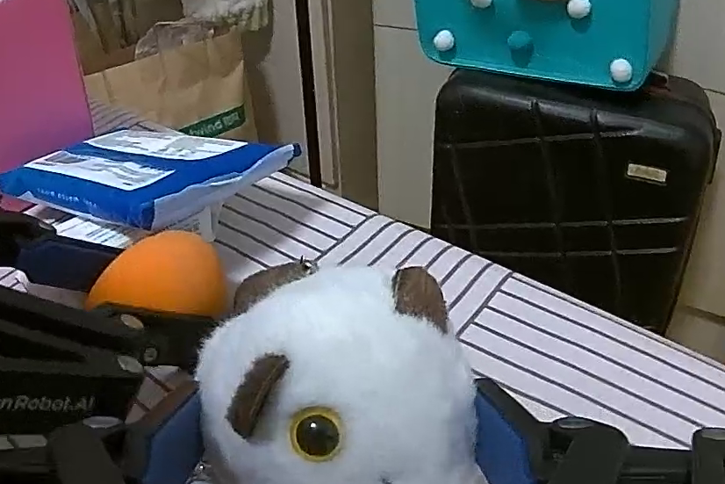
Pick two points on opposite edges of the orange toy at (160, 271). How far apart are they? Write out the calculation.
Physical size ≈ 4.1 cm
Edges: (107, 267), (225, 276)
Apparent size = √((225 - 107)² + (276 - 267)²) = 118 px
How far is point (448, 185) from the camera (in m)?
0.82
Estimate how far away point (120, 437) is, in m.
0.11
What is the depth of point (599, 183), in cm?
71.1
